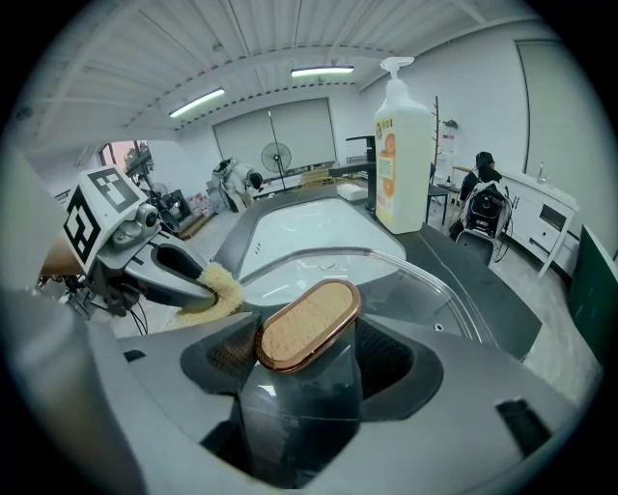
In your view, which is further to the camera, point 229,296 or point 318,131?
point 318,131

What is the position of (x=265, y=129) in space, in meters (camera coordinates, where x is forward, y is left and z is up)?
(3.434, 1.249, 3.301)

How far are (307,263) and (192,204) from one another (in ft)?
16.48

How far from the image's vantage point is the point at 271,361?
7.9cm

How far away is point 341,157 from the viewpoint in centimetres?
406.6

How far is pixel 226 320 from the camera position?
0.07 meters

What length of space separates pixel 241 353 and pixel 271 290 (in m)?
0.14

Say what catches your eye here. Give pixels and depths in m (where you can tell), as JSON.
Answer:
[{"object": "wood-topped knob", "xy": [307, 327], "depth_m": 0.078}, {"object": "soap bottle", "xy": [405, 160], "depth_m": 0.179}, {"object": "glass pot lid", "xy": [407, 289]}]

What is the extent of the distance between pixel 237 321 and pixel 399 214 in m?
0.27

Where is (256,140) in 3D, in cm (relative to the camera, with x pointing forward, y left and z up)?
(355.3, 151.1, 299.9)

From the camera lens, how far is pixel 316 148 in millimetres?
3930

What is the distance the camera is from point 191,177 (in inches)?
137.84

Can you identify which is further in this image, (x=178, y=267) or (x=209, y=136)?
(x=209, y=136)

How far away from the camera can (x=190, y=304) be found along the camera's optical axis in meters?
0.12

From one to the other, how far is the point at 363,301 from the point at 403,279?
0.204 feet

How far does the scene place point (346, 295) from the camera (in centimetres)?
9.3

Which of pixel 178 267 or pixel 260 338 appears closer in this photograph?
pixel 260 338

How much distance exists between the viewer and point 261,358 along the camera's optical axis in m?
0.08
